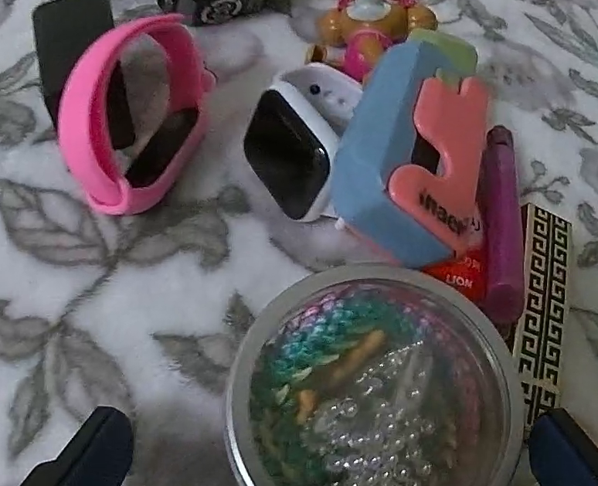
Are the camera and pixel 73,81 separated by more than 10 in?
No

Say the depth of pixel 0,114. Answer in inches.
6.4

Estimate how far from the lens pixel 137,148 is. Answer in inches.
6.3

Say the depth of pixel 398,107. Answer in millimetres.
118

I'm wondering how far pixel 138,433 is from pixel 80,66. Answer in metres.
0.103

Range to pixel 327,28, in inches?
7.5

